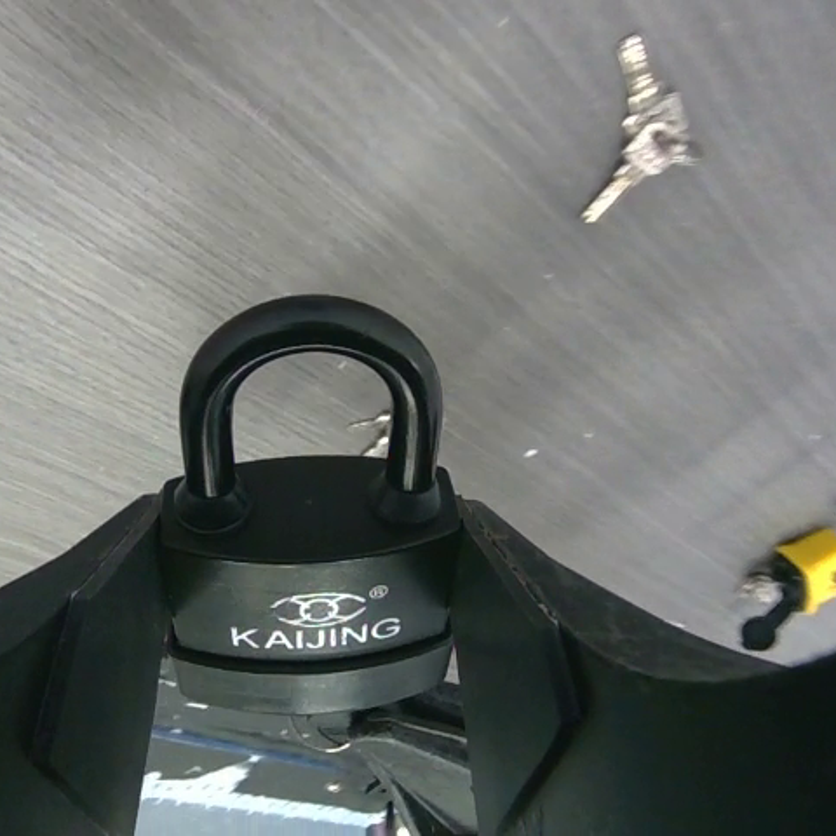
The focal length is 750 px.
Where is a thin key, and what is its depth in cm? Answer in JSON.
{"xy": [629, 175], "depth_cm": 26.6}
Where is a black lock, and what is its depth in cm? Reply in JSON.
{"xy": [305, 539], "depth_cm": 12.8}
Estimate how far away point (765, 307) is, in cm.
32.8
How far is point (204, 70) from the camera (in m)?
0.212
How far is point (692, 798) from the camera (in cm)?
5.6
